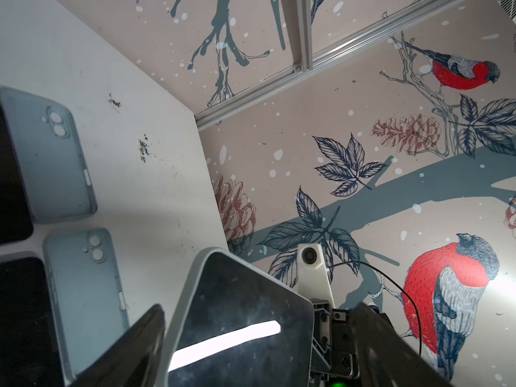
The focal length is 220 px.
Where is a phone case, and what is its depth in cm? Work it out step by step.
Position in the image: (40, 121)
Edges: (33, 95), (66, 219)
Span in pixels = sqrt((66 - 33)^2 + (219 - 95)^2) = 128 px
Real span: about 15.4 cm
Depth = focal length * real span / span in pixels = 220 * 15.4 / 128 = 26.5 cm
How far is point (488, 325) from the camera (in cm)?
53.2
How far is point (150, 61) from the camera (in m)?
0.548
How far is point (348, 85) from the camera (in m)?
0.688
